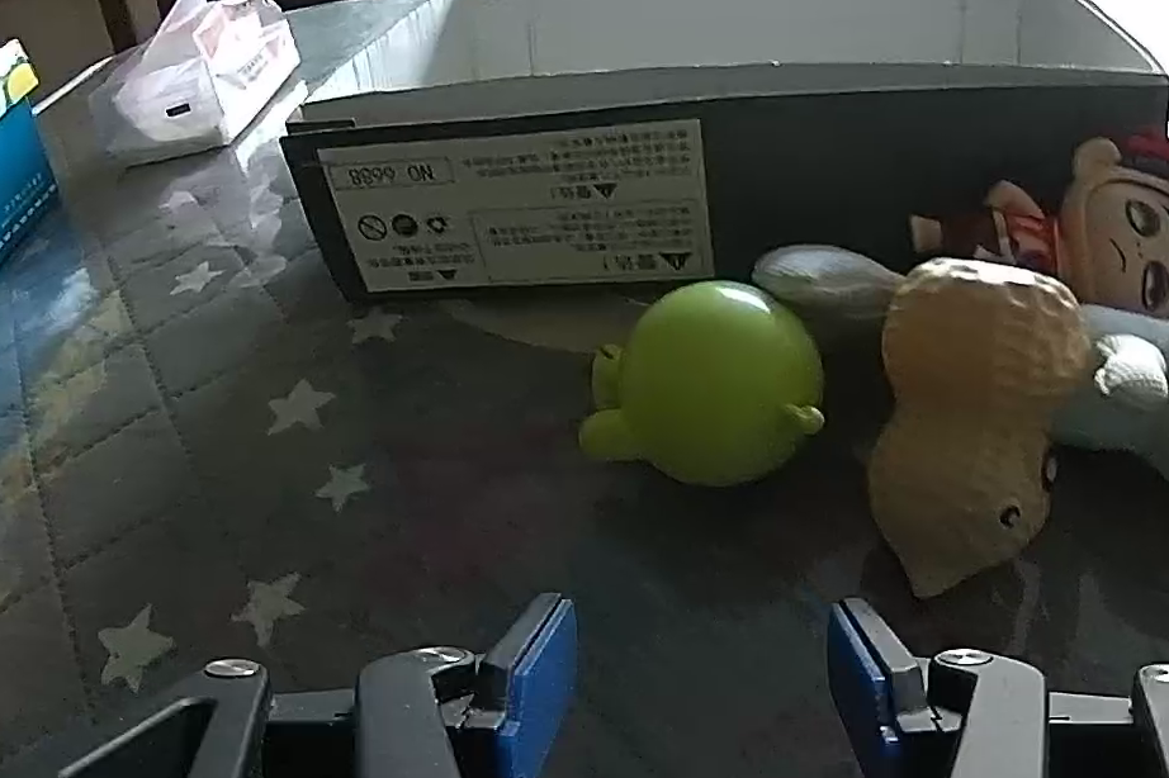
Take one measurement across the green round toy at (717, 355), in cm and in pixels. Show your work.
Physical size: about 4.7 cm
Edge pixels: (688, 484), (734, 283)
Apparent size = sqrt((734 - 688)^2 + (484 - 283)^2) = 206 px
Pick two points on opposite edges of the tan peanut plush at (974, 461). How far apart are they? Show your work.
Physical size: about 6.6 cm
Edge pixels: (961, 581), (997, 267)
Apparent size = sqrt((997 - 961)^2 + (581 - 267)^2) = 316 px
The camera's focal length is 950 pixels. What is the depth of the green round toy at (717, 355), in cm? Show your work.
Depth = focal length * physical size / apparent size = 950 * 4.7 / 206 = 21.7 cm
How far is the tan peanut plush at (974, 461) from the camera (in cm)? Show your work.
Depth = focal length * physical size / apparent size = 950 * 6.6 / 316 = 19.8 cm
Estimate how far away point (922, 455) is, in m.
0.192
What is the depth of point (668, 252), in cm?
28.7
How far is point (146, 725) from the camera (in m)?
0.081
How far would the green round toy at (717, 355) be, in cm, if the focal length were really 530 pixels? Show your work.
Depth = focal length * physical size / apparent size = 530 * 4.7 / 206 = 12.1 cm
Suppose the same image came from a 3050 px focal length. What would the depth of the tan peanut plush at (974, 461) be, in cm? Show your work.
Depth = focal length * physical size / apparent size = 3050 * 6.6 / 316 = 63.7 cm
